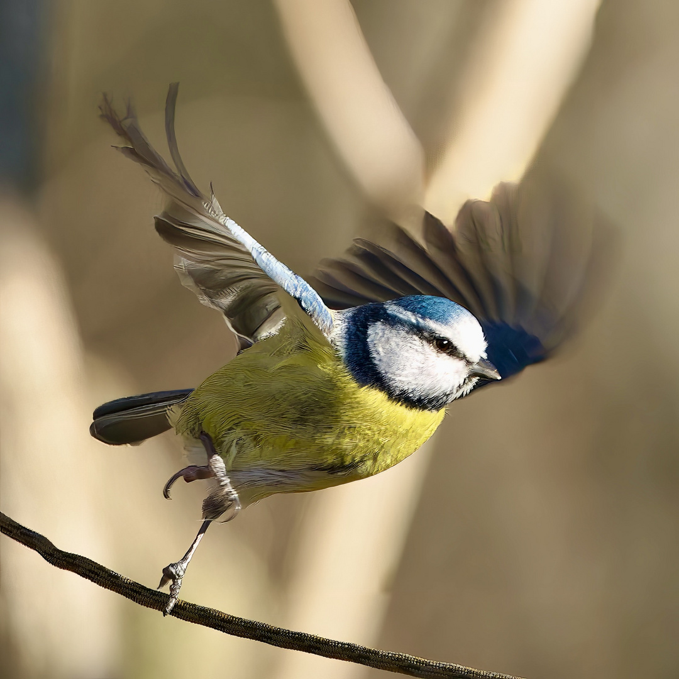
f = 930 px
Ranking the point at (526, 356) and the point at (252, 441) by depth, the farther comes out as the point at (526, 356).
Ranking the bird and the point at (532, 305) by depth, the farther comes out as the point at (532, 305).
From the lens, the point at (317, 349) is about 16.7 centimetres away.
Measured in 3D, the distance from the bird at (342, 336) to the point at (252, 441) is 2.6 centimetres.
